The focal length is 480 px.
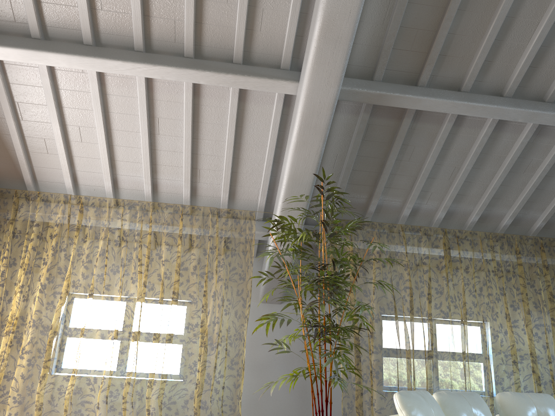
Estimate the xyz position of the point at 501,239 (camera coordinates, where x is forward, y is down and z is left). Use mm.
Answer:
(10473, 679, -4871)

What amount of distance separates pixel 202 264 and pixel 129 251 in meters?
2.19

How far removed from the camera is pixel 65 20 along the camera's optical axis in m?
4.04

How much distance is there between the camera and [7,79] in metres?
4.43

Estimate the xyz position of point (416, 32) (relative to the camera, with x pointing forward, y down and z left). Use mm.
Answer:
(4158, -1517, -1203)

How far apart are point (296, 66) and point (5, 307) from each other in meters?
12.2

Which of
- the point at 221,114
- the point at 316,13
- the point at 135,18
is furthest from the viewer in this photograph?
the point at 221,114

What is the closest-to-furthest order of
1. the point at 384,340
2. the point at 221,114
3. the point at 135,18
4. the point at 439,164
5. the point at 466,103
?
the point at 135,18, the point at 466,103, the point at 221,114, the point at 439,164, the point at 384,340

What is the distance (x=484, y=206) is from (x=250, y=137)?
287 cm

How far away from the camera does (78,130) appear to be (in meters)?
4.84

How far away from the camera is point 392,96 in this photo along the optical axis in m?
4.31

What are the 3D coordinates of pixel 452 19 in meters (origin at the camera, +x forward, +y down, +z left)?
(4.01, -1.57, -1.46)

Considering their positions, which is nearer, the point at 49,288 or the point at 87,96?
the point at 87,96

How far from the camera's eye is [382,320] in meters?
10.6

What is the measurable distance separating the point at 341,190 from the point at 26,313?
36.3 ft

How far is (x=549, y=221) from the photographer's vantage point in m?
5.90

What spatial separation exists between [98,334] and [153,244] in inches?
105

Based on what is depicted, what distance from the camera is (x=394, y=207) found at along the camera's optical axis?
569 centimetres

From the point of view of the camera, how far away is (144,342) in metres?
12.2

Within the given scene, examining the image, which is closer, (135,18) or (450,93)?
(135,18)

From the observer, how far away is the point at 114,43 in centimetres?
419

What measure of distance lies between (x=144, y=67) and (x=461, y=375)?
882cm

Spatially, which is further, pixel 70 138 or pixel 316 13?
pixel 70 138
